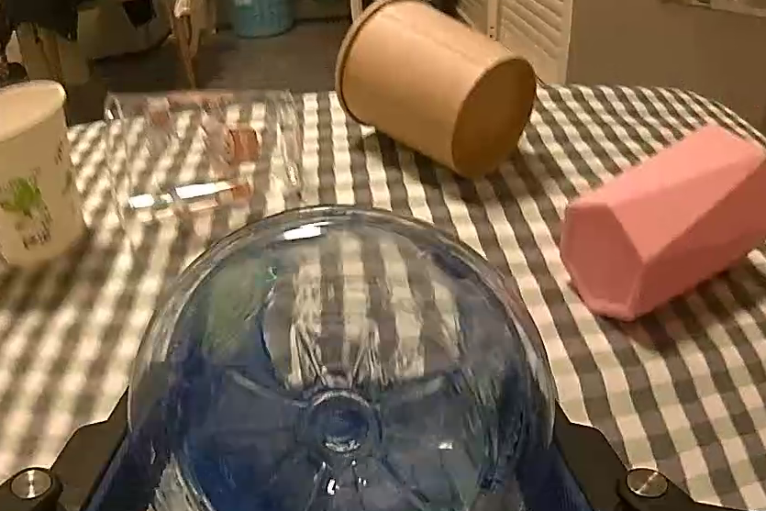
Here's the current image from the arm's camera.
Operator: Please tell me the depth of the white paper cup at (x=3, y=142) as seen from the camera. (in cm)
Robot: 22.1 centimeters
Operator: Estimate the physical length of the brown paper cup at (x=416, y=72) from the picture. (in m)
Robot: 0.113 meters
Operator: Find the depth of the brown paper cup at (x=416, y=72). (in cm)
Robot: 28.4 centimeters
